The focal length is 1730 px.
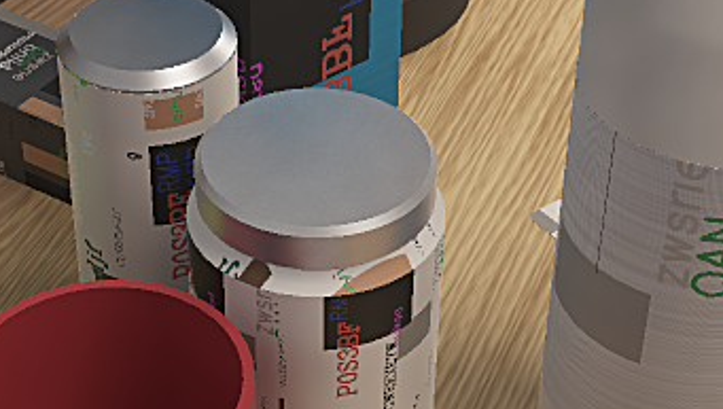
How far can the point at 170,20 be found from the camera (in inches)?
20.00

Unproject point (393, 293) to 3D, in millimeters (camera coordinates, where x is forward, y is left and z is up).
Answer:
(468, -9, -24)

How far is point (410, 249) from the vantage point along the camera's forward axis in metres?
0.470

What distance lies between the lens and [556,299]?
0.500 metres

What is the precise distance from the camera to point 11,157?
2.149 ft

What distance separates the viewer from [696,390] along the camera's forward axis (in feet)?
1.568

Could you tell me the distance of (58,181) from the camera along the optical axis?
0.647m

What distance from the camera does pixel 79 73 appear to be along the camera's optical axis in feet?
1.612

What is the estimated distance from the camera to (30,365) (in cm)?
48.7

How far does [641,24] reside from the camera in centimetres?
41.9
